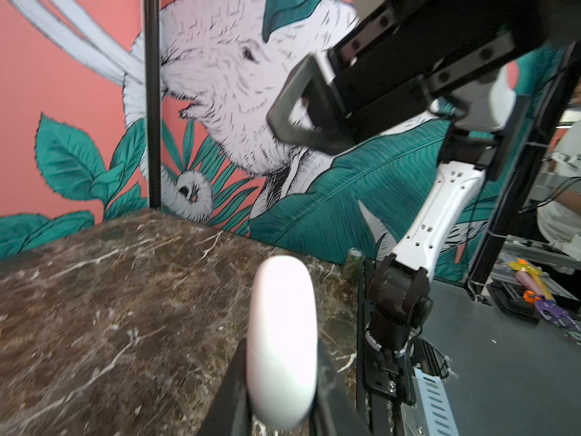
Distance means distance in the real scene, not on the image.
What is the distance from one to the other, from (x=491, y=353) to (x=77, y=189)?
101.1cm

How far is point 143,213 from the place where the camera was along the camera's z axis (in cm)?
77.4

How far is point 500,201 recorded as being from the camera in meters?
0.612

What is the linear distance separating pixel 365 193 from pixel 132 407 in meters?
0.633

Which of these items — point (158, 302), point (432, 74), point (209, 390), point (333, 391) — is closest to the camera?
point (333, 391)

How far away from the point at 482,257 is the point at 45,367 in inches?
34.54

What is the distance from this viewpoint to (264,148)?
737 mm

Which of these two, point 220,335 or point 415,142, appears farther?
point 415,142

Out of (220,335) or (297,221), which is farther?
(297,221)

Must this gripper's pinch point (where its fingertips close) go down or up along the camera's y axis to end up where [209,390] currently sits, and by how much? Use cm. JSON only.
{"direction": "down", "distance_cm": 16.6}

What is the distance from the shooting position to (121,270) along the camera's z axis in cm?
50.8

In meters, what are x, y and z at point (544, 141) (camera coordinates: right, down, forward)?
(0.537, -0.152, 0.538)

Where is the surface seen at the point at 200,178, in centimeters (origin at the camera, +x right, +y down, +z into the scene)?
(-31.0, -12.9, 82.7)

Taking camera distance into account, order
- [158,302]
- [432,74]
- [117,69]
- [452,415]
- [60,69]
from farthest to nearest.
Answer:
[117,69] → [60,69] → [158,302] → [452,415] → [432,74]

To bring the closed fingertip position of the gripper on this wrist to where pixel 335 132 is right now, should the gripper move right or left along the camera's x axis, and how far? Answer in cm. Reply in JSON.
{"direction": "right", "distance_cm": 3.5}

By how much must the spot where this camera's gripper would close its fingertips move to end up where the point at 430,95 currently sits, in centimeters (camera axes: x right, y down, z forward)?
(9.1, -11.9, 5.8)

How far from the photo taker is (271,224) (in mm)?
794

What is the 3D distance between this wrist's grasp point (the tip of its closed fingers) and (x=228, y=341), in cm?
34.9

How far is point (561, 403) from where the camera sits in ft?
1.350

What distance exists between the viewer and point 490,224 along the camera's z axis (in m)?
0.633

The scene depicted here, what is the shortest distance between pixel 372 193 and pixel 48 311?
72.3 cm

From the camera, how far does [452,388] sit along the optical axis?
398mm

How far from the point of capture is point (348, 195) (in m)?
0.708

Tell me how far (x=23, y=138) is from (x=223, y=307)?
0.560 m

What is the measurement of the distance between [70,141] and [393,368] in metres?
0.850

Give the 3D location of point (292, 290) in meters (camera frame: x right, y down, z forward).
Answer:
(0.001, 0.021, 0.076)
